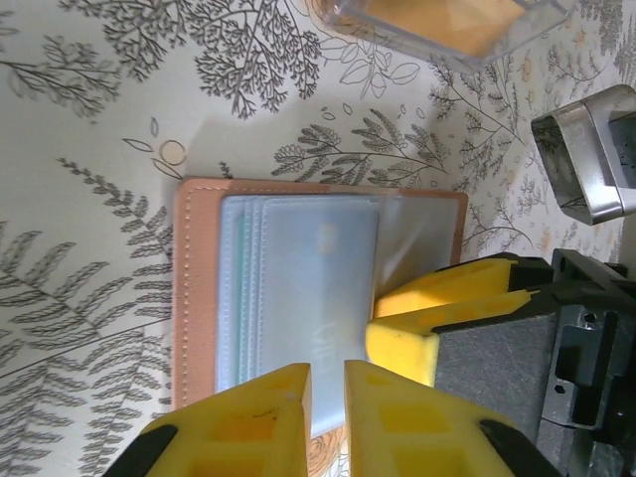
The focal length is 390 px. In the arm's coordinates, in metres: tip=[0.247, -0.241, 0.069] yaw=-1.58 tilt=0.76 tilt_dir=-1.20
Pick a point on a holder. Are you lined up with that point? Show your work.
Holder: pixel (437, 20)
Going straight down, the gripper lands at: (236, 325)
Gap right in the image ≈ 0.099 m
Gap up in the image ≈ 0.111 m
Image right, in the arm's axes = (cos(yaw), sin(yaw)) = (cos(-1.58), sin(-1.58)) = (-0.009, -1.000)
Image up, in the arm's axes = (-sin(yaw), cos(yaw)) = (1.000, -0.009)
Move = gap right × image right + gap up × image up = 0.099 × (-0.009, -1.000) + 0.111 × (1.000, -0.009) = (0.110, -0.100) m
Target = tip + move = (0.247, -0.241) + (0.110, -0.100) = (0.357, -0.341) m
Distance to move = √(0.110² + (-0.100)²) = 0.149 m
Lined up (within 0.02 m)? 0.149 ≥ 0.02, so no
